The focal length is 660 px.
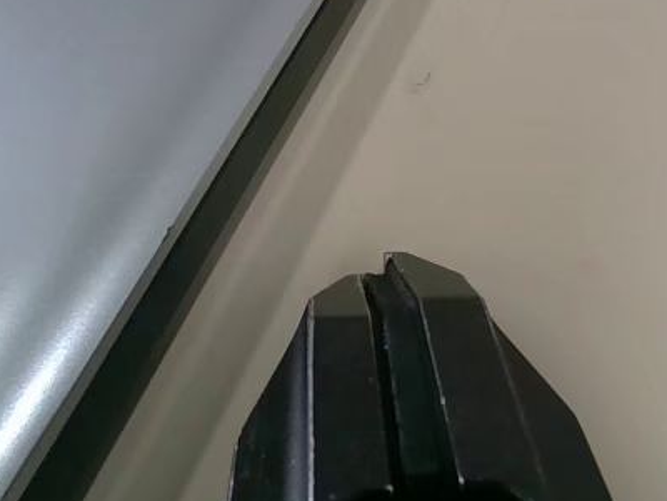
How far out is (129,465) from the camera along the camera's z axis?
8.4cm

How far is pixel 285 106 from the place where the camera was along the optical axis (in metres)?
0.114

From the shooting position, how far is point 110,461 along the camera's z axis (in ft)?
0.273

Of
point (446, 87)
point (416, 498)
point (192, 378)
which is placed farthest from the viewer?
point (446, 87)

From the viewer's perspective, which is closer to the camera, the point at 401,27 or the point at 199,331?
the point at 199,331

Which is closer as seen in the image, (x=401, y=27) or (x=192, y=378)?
(x=192, y=378)

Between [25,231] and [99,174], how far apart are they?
0.54 inches

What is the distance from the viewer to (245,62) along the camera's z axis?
11.0 centimetres

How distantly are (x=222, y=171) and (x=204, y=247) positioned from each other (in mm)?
14

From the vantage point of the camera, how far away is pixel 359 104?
0.118 metres

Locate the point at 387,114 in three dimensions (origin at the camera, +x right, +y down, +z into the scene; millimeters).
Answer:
(10, -24, 118)

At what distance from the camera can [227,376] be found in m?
0.092

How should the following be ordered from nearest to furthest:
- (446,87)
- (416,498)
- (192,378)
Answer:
1. (416,498)
2. (192,378)
3. (446,87)

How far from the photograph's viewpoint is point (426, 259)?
0.346 feet

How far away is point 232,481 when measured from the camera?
6.1cm

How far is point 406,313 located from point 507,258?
35 millimetres

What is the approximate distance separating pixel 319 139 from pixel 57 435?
6.2 centimetres

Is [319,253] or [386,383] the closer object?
[386,383]

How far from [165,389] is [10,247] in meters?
0.030

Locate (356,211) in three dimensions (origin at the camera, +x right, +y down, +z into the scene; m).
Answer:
(0.004, -0.006, 0.108)

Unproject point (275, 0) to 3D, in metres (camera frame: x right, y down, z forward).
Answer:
(-0.010, -0.045, 0.116)

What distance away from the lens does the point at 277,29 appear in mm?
113

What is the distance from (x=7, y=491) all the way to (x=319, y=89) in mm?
79
